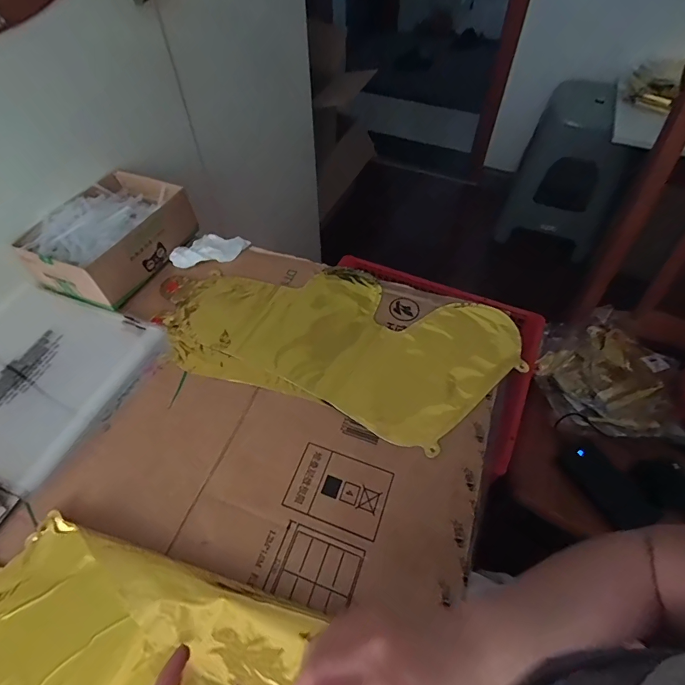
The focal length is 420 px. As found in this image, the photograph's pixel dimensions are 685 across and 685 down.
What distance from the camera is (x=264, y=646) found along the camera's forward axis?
31.0 cm

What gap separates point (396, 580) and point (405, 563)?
0.02m

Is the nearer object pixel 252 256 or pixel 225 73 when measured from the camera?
pixel 252 256

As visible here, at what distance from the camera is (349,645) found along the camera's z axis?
24.7 cm

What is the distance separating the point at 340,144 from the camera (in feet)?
6.19

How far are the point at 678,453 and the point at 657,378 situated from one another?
172mm

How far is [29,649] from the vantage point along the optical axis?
32.0 centimetres

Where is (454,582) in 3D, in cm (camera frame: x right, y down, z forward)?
(9.5, 20.4, 35.3)

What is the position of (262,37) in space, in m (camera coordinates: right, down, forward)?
(-0.208, -0.797, 1.086)

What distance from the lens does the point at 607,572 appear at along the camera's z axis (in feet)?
1.08

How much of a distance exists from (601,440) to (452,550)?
1.846 feet

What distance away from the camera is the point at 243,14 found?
1055mm

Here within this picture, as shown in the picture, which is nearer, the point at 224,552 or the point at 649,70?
the point at 224,552

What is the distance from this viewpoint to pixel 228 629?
12.36 inches

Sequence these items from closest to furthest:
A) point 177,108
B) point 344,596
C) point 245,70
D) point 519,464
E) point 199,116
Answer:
point 344,596 < point 177,108 < point 519,464 < point 245,70 < point 199,116

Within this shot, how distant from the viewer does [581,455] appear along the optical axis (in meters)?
0.75

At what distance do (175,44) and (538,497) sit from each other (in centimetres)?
141.8

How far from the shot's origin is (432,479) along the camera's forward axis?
403 mm

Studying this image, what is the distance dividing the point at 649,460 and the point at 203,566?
0.78 meters

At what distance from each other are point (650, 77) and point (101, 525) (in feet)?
7.18

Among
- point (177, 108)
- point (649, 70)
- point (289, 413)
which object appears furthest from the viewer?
point (649, 70)

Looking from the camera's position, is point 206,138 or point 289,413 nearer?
point 289,413

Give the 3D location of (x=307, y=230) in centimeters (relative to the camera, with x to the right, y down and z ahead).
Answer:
(-12.7, -40.2, 149.9)
